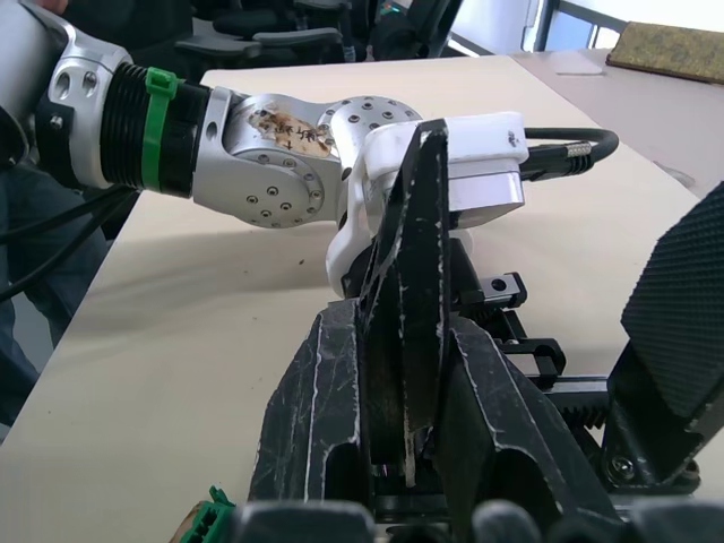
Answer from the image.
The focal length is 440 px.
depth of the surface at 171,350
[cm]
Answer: About 21.7 cm
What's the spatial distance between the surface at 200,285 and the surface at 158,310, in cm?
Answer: About 2.6 cm
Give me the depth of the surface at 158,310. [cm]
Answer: About 23.9 cm
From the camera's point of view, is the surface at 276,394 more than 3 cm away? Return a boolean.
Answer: True
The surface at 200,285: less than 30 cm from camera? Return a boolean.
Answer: True
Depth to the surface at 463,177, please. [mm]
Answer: About 115 mm
